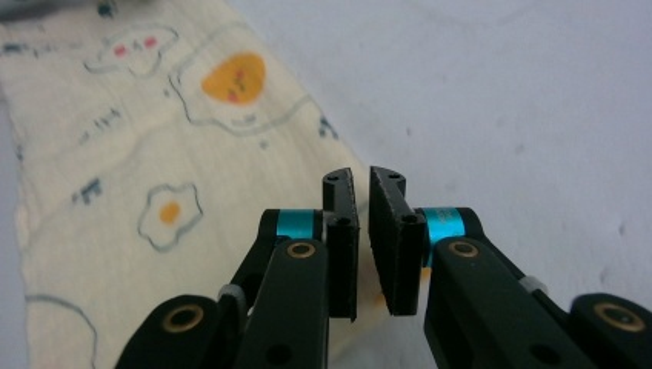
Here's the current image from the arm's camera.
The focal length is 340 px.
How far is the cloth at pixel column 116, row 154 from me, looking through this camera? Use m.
around 0.172 m
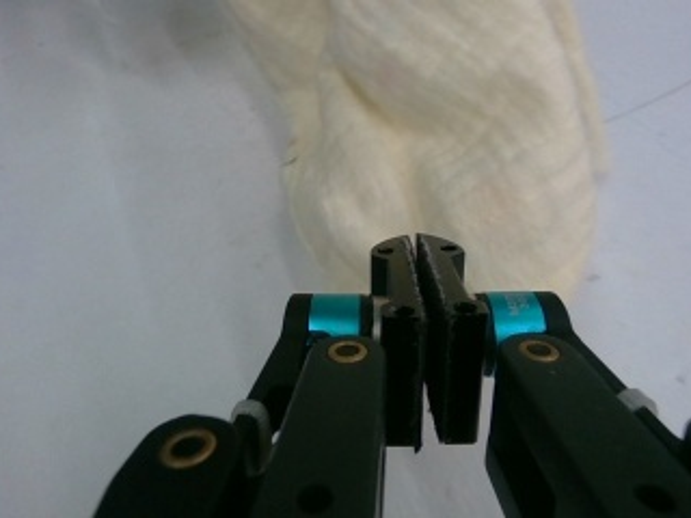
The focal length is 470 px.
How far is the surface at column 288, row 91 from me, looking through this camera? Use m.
around 0.216 m
